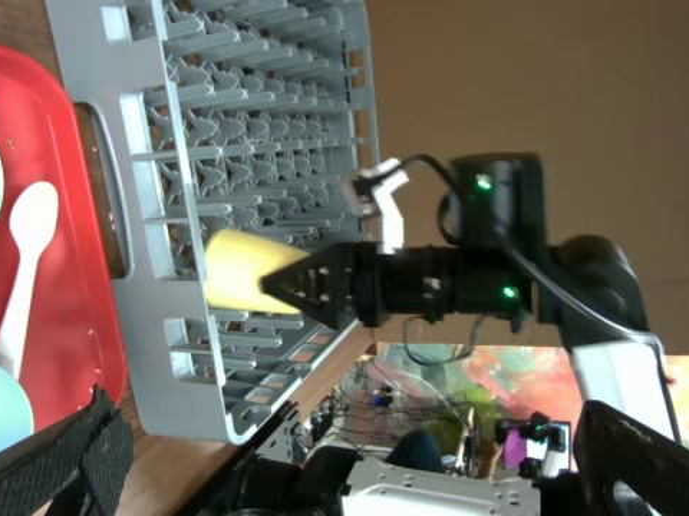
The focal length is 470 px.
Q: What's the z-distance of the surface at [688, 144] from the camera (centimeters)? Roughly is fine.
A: 75 cm
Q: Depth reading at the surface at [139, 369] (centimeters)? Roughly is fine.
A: 43 cm
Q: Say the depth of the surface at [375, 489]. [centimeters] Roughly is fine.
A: 47 cm
